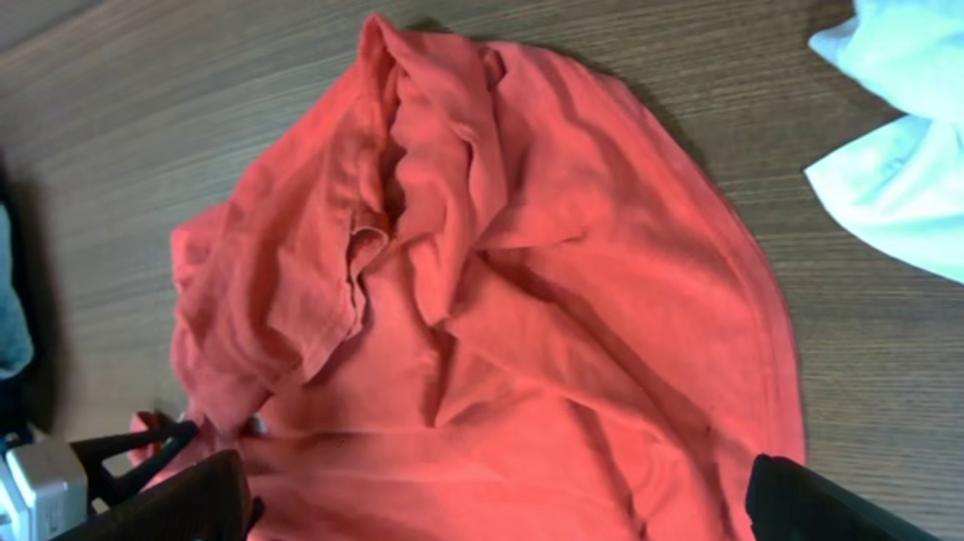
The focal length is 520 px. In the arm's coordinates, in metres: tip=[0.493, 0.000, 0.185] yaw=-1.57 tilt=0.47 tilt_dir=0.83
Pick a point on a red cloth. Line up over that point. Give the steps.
Red cloth: at (479, 304)
Spot straight below the gripper: (641, 314)
Offset right in the picture ≈ -0.087 m
Offset up in the picture ≈ 0.002 m
Picture right, in the arm's axes = (cos(yaw), sin(yaw)) = (cos(-1.57), sin(-1.57)) = (0.001, -1.000)
Picture up, in the arm's axes = (-sin(yaw), cos(yaw)) = (1.000, 0.001)
Move = offset right × picture right + offset up × picture up = -0.087 × (0.001, -1.000) + 0.002 × (1.000, 0.001) = (0.002, 0.087) m
New position = tip + move = (0.493, 0.000) + (0.002, 0.087) = (0.495, 0.087) m
Distance to move = √(0.002² + 0.087²) = 0.087 m
Lined up to begin with (within 0.02 m)? 0.087 ≥ 0.02, so no
